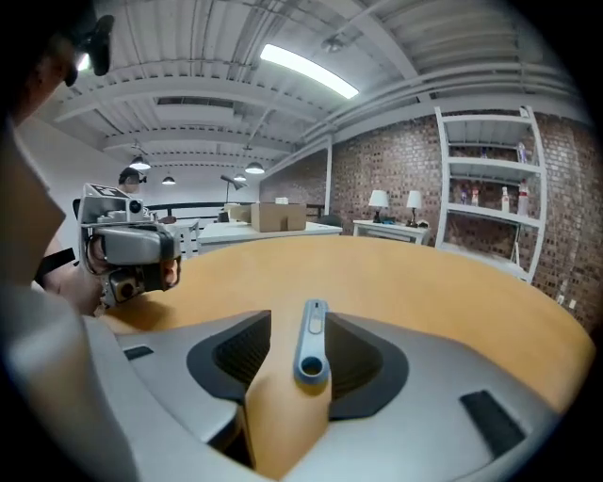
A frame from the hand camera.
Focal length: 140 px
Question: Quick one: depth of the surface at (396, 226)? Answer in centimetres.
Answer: 127.0 centimetres

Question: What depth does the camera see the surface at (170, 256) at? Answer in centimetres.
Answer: 8.9 centimetres

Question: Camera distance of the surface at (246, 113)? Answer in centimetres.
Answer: 221.7 centimetres

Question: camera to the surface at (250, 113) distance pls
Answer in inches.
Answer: 88.1 inches

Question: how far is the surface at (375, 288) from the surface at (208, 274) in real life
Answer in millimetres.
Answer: 315 millimetres

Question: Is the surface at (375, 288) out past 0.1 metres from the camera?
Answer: yes

